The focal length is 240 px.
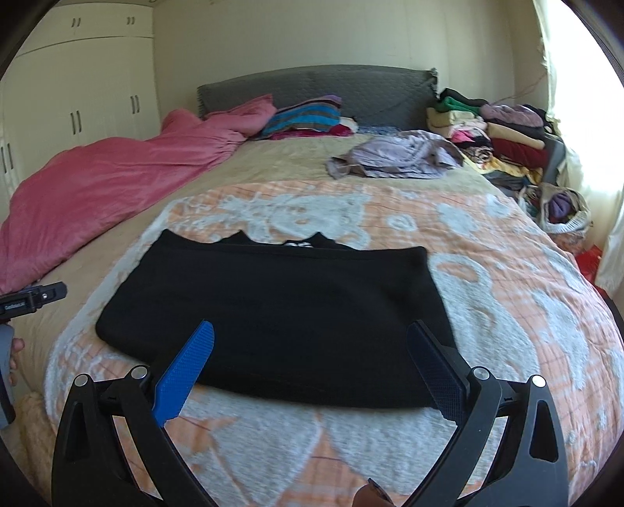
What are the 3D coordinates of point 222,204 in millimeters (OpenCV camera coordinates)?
(-219, -129, 559)

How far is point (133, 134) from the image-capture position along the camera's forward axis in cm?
175.2

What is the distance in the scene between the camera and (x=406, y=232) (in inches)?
15.96

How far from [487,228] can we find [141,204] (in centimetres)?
96.5

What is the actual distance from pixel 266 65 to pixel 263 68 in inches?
1.49

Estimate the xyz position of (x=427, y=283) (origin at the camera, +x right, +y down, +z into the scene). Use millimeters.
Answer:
(136, 32, 253)

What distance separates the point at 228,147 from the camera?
1187 millimetres

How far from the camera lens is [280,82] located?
163.9 centimetres

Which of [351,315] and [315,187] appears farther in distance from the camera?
[315,187]

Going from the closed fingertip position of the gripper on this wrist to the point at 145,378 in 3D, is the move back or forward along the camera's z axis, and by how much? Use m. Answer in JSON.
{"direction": "back", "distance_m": 0.070}

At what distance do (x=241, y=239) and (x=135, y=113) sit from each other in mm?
2634

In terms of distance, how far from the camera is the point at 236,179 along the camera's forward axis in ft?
2.508

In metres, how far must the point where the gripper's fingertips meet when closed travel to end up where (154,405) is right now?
0.092

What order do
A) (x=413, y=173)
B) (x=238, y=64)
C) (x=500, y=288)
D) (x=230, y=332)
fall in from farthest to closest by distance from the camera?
1. (x=238, y=64)
2. (x=413, y=173)
3. (x=500, y=288)
4. (x=230, y=332)

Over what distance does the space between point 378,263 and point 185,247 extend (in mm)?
292

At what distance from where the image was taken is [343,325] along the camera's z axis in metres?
0.226

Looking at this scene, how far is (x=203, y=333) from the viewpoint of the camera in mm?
98

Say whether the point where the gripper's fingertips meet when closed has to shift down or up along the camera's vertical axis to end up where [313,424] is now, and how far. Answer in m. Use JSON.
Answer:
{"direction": "down", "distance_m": 0.099}

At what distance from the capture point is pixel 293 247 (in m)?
0.340

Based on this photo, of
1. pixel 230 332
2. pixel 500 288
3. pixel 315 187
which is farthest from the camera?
pixel 315 187

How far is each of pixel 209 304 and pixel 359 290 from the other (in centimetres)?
17.4

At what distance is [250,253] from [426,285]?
0.236m

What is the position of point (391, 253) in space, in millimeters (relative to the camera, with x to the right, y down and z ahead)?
(109, -4, 309)

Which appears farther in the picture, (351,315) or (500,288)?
(500,288)

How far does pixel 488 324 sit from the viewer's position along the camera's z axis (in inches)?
8.60

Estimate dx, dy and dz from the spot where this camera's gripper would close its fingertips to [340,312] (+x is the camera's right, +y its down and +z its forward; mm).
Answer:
(30, 21, 109)
